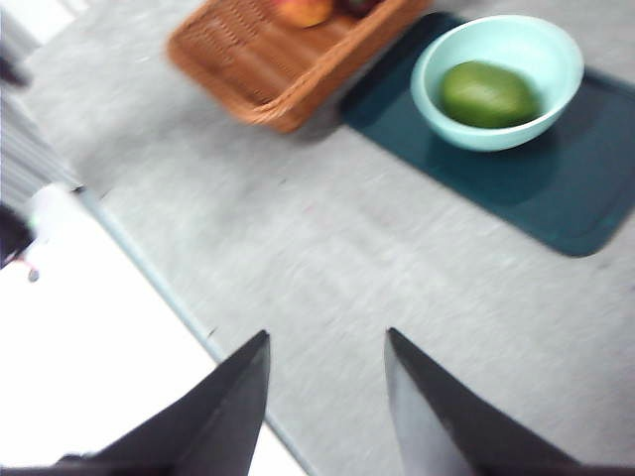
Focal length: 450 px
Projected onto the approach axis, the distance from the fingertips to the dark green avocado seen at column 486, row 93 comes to 26.5 cm.
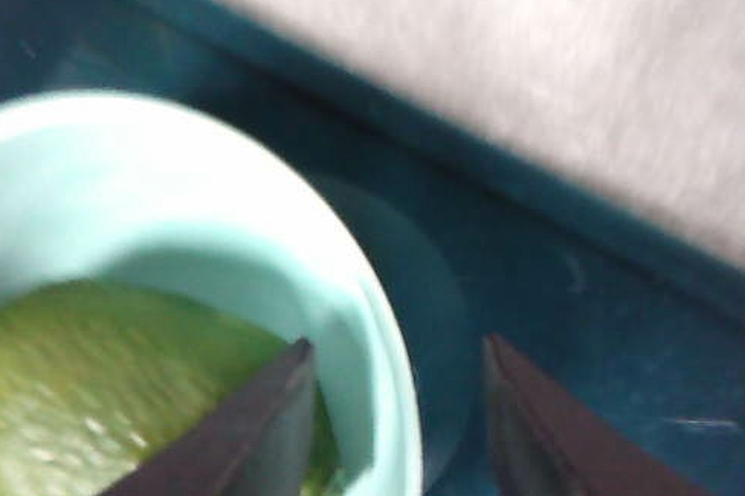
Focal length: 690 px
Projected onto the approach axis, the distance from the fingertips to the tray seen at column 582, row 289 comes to 3.8 cm.
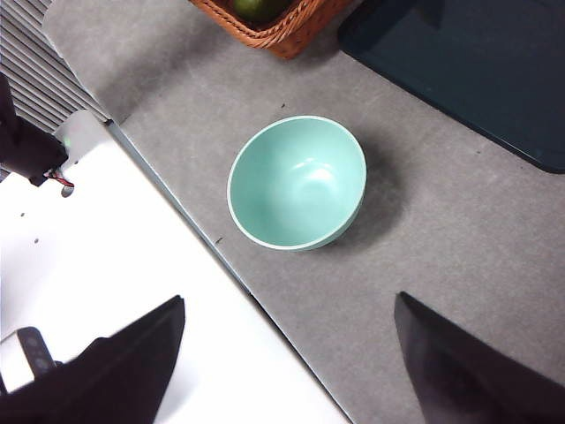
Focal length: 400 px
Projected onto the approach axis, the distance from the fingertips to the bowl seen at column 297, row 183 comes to 25.9 cm.
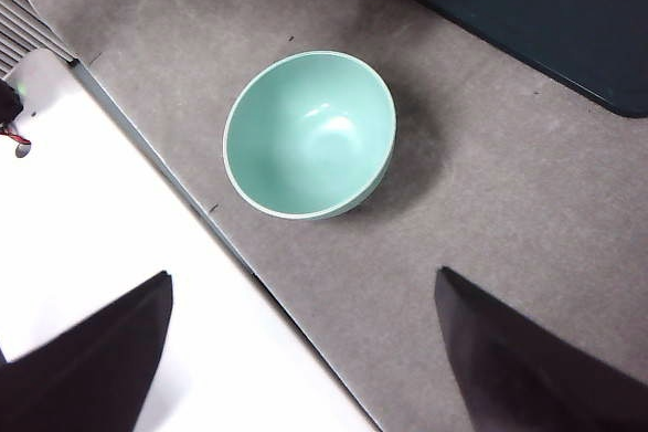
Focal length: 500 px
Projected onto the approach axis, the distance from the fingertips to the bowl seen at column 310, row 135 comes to 25.8 cm.
